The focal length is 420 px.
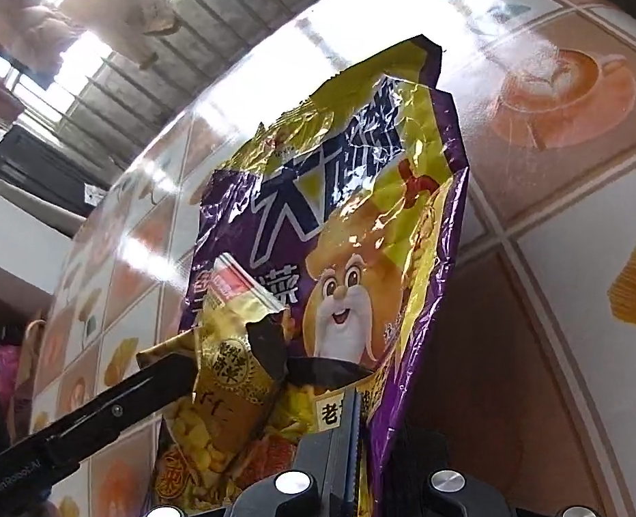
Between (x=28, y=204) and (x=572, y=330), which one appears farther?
(x=28, y=204)

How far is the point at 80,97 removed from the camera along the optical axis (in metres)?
2.09

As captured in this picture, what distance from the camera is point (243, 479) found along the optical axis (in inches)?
6.50

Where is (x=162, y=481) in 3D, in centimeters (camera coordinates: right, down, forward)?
(-9.5, 12.5, 20.8)

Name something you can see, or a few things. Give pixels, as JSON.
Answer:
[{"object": "large purple-and-yellow plastic noodle bag", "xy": [350, 232]}]

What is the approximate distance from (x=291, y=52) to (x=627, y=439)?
1.360ft

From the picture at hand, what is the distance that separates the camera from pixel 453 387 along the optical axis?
13.8 centimetres

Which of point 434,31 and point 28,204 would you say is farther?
point 28,204

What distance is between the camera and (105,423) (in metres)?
0.17

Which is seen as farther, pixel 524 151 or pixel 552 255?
pixel 524 151

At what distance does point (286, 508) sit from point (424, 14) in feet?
1.06

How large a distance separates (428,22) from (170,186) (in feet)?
0.95

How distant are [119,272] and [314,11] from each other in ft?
1.16

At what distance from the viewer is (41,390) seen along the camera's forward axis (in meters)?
0.45

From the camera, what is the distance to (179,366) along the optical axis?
0.19 m

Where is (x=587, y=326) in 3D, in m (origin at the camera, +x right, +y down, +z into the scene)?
(0.088, 0.021, 0.116)

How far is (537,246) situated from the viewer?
0.465 ft

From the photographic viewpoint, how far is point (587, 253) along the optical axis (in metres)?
0.13
